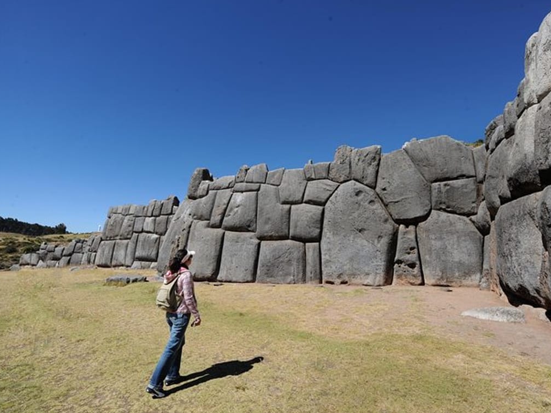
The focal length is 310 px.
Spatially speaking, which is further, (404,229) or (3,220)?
(3,220)

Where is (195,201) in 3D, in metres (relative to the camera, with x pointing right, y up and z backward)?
(-3.09, 0.22, -12.17)

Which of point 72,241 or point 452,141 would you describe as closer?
point 452,141

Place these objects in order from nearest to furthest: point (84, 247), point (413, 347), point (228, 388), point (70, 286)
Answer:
point (228, 388) → point (413, 347) → point (70, 286) → point (84, 247)

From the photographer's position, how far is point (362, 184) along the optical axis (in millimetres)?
9072

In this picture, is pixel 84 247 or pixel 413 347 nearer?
pixel 413 347

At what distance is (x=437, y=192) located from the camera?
8.20 metres

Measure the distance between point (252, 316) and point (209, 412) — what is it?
3.31 meters

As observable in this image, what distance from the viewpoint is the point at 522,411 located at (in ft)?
8.44

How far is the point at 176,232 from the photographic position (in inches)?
533

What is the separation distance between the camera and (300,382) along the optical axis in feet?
10.5

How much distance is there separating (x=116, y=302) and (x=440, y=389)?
695cm

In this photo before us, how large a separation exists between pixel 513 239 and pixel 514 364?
9.29 ft

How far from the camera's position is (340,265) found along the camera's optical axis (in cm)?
879

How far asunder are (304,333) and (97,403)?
2.86 meters

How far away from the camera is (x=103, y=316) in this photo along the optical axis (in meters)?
6.13

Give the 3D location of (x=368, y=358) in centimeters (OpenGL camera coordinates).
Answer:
(112, -182, -376)

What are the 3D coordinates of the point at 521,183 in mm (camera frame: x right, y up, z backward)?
(4127, 396, -5247)

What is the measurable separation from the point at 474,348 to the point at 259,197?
7.60 meters

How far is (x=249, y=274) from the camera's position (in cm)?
974

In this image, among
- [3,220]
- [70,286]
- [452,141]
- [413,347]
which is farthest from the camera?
[3,220]

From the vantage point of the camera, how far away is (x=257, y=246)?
10.0 metres

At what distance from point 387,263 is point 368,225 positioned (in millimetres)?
1111
